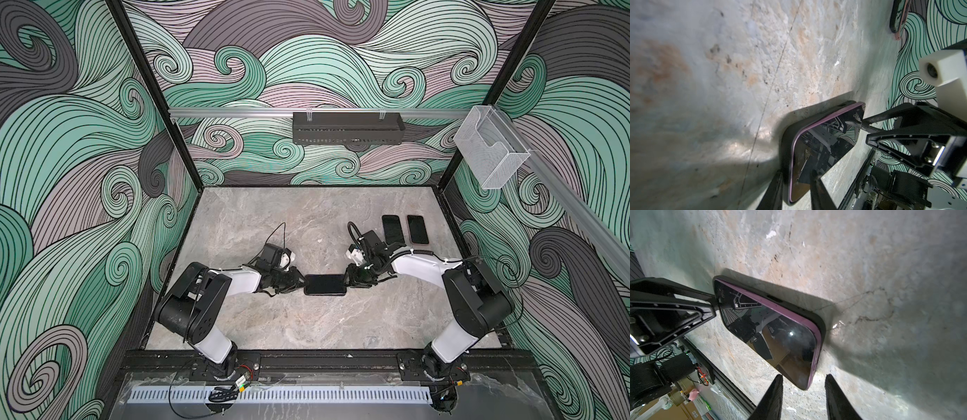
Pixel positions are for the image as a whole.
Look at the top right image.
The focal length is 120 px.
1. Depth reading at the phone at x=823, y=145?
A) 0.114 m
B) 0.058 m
A
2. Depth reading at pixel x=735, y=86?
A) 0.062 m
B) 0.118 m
A
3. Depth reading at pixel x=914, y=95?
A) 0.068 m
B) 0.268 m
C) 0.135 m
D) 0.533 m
D
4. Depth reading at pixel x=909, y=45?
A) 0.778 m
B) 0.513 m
B
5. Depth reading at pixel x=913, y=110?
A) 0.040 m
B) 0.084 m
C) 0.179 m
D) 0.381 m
C
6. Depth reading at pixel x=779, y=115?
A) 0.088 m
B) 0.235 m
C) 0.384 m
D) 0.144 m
A
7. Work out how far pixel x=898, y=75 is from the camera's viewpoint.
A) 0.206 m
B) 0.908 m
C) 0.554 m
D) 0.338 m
C
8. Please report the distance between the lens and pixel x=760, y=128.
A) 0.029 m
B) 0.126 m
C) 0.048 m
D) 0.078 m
D
